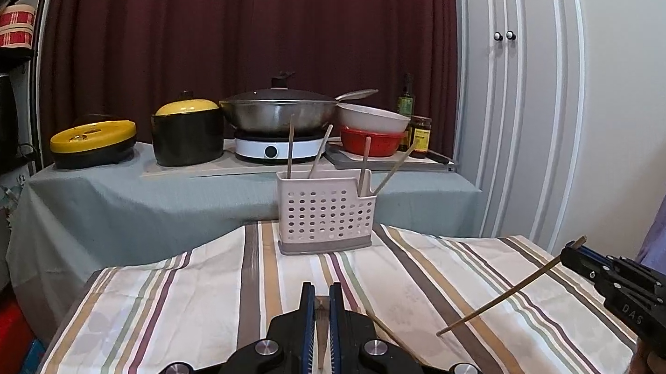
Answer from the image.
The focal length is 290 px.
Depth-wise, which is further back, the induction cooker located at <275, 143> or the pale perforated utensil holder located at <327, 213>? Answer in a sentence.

In terms of distance to the camera, between the induction cooker located at <275, 143> and the pale perforated utensil holder located at <327, 213> the larger belongs to the induction cooker.

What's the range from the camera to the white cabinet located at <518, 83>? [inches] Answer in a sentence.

The white cabinet located at <518, 83> has a depth from the camera of 29.4 in.

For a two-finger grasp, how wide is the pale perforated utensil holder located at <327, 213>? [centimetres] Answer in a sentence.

Side to side, the width of the pale perforated utensil holder located at <327, 213> is about 18.5 cm.

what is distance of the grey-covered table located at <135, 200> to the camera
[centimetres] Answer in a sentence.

The grey-covered table located at <135, 200> appears at a camera distance of 56.4 cm.

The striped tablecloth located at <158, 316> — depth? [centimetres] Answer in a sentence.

The range from the camera to the striped tablecloth located at <158, 316> is 35.3 cm.

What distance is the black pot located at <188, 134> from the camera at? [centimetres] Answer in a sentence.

The distance from the camera to the black pot located at <188, 134> is 66.1 cm.

